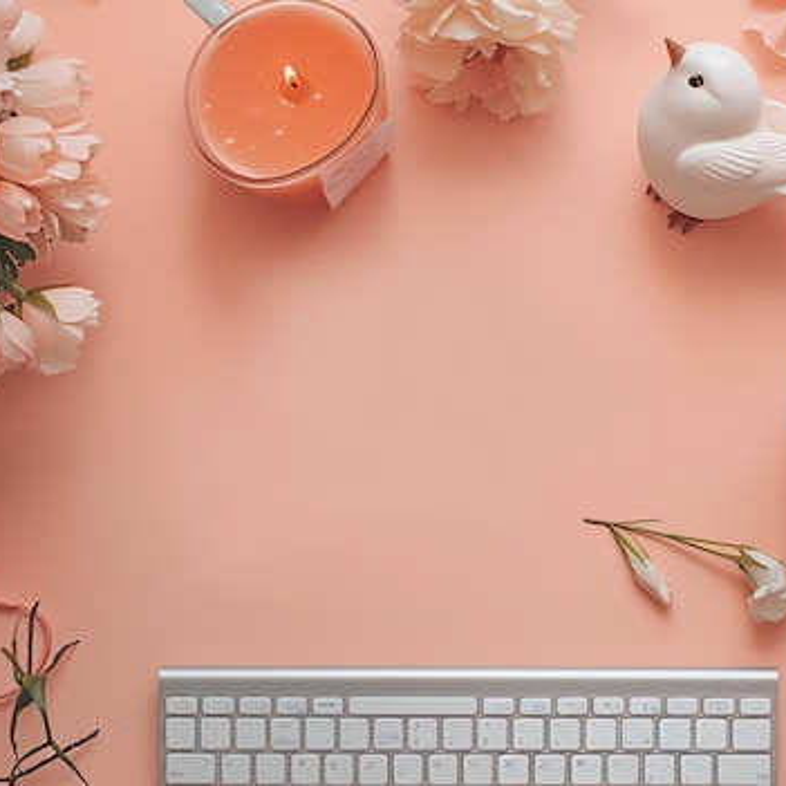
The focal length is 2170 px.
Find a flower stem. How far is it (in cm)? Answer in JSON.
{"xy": [677, 538], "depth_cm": 102.6}
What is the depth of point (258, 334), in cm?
103.9
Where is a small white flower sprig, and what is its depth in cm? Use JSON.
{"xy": [740, 554], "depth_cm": 102.2}
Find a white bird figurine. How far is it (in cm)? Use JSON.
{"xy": [731, 139], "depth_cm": 99.3}
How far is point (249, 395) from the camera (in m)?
1.037
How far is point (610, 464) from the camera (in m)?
1.033
